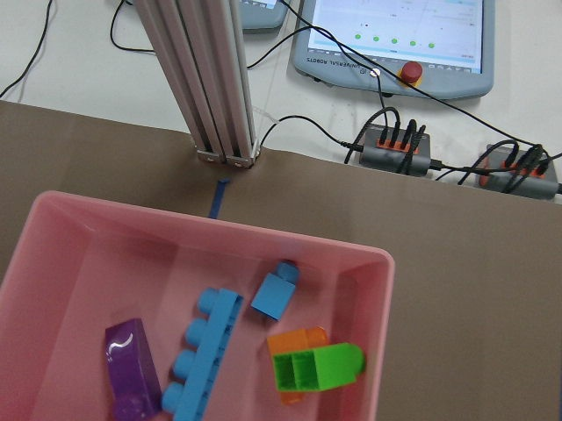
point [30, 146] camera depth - 19.4 inches
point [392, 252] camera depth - 17.7 inches
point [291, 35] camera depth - 25.8 inches
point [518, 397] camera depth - 15.9 inches
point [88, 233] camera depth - 17.6 inches
